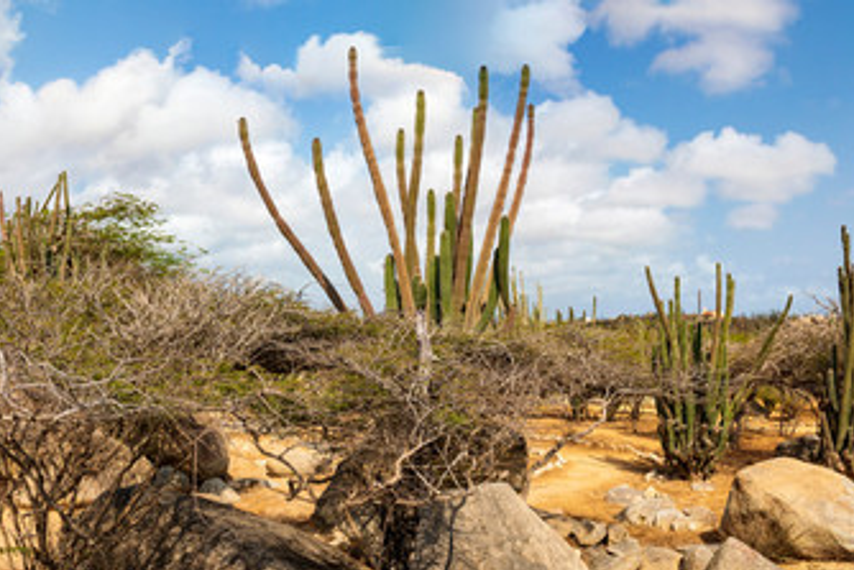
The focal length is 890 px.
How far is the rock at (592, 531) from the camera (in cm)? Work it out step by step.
Edges: (571, 532), (608, 532)
Actual span ~ 32.7 cm
Span in the image = 608 - 571 = 37 px
Distance from the camera = focal length * actual span / span in the image = 890 * 32.7 / 37 = 786.6 cm
